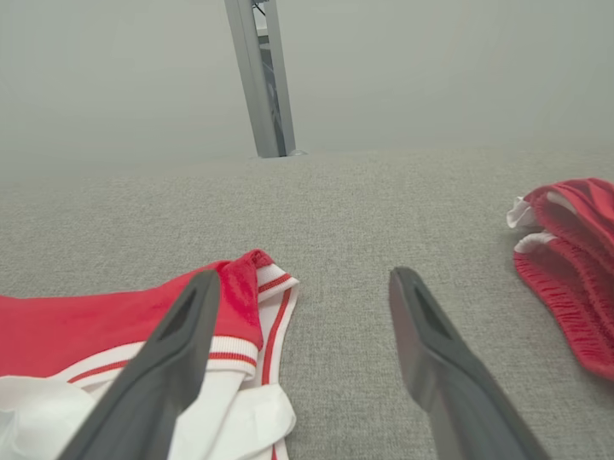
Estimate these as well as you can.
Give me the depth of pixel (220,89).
Estimated at 66.5 centimetres.
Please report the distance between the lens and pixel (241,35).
I'd say 62.5 centimetres.
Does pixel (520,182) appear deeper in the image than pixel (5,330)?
Yep
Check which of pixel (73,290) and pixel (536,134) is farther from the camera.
Pixel (536,134) is the more distant one.
